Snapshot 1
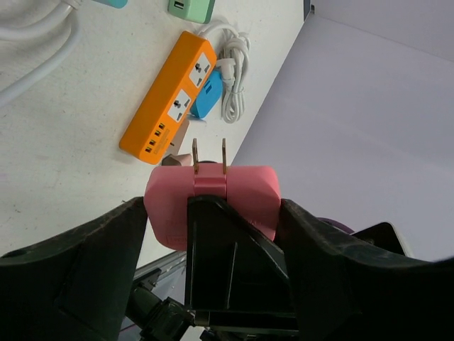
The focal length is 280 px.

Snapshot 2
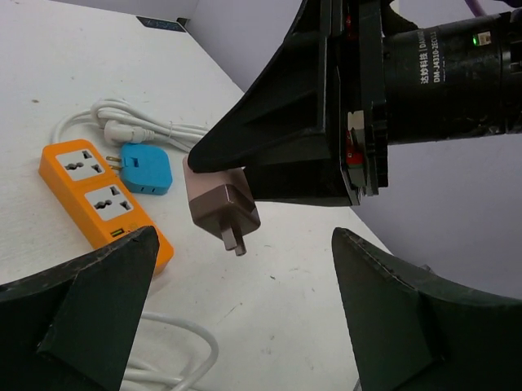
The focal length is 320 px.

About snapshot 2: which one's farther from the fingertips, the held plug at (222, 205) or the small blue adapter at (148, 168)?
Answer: the small blue adapter
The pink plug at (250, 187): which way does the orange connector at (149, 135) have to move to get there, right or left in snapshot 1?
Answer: right
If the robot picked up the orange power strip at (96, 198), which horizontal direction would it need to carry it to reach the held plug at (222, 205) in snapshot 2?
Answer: right
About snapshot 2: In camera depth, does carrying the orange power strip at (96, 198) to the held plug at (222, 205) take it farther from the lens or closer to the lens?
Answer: closer
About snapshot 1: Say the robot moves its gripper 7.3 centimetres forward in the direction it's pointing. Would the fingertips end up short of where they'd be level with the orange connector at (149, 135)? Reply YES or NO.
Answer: YES
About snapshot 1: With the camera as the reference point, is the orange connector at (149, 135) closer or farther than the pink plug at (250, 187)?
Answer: farther
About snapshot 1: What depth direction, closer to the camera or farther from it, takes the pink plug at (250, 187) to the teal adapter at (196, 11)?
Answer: farther
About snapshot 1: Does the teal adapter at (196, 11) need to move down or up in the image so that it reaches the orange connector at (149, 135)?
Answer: down
